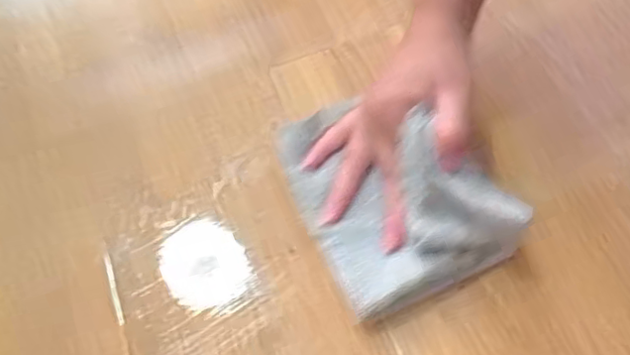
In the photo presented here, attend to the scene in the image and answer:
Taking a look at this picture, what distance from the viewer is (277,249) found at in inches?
16.02

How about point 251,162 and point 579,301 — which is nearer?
point 579,301

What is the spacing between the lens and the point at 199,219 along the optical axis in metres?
0.418

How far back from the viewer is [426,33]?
0.383 meters

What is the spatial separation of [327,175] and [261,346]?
121 mm

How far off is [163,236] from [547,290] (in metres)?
0.256

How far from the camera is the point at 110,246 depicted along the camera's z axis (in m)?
0.418

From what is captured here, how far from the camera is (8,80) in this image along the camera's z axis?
494 mm

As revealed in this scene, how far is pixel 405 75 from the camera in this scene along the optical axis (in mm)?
377

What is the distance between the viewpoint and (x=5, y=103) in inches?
18.90

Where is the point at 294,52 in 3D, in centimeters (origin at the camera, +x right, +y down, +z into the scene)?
(-1.7, -10.3, 48.8)

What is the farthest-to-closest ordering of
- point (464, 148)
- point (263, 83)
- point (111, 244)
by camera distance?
1. point (263, 83)
2. point (111, 244)
3. point (464, 148)

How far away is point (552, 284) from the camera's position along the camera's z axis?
38.0 centimetres

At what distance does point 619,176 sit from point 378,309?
0.643 ft

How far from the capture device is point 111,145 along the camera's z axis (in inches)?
18.17

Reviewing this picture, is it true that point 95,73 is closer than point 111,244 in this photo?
No

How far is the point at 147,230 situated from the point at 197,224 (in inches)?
1.39

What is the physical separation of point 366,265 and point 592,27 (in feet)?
0.920

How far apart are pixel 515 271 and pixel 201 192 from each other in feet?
0.725

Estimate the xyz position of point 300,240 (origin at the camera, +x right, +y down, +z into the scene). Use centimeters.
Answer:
(-1.0, 4.3, 41.0)

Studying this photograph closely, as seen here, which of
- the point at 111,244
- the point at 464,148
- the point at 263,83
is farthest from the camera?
the point at 263,83

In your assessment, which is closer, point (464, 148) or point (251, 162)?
point (464, 148)

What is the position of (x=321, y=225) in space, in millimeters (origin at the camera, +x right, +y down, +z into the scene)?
(4, 32, 392)
